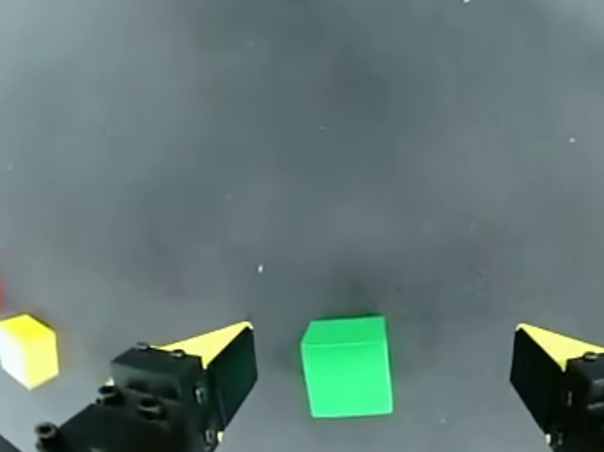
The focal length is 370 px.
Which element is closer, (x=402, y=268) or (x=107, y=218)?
(x=402, y=268)

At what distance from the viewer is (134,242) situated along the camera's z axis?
0.543 ft

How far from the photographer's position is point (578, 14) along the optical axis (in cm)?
12.1

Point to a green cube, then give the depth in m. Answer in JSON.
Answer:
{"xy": [345, 367], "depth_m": 0.119}

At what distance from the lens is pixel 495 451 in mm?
139

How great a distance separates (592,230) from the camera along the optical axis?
0.417 feet

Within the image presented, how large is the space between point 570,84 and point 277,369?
188 millimetres

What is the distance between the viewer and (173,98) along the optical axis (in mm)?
159

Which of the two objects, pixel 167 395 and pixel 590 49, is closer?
pixel 167 395

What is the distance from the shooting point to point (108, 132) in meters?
0.167

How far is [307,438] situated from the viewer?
155 millimetres

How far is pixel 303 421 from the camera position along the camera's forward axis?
0.509 feet

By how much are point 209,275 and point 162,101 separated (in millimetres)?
84

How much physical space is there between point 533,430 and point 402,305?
0.100 metres

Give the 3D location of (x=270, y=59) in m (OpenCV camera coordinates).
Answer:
(-0.016, -0.072, 0.150)

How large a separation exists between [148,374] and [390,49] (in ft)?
0.482

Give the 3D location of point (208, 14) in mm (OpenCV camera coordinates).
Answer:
(-51, -101, 155)
